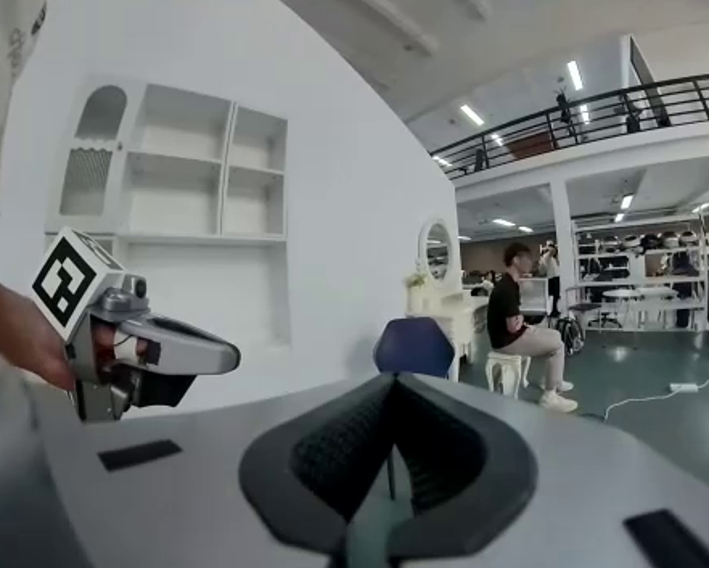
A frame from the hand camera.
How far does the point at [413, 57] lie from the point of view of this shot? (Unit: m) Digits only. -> 3.70
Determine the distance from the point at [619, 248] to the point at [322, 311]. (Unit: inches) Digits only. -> 164
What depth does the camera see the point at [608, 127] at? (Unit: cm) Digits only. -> 209
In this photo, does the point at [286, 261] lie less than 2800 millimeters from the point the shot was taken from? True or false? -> True
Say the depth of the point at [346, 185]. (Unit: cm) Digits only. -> 159
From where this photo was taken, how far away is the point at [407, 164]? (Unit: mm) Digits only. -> 2002
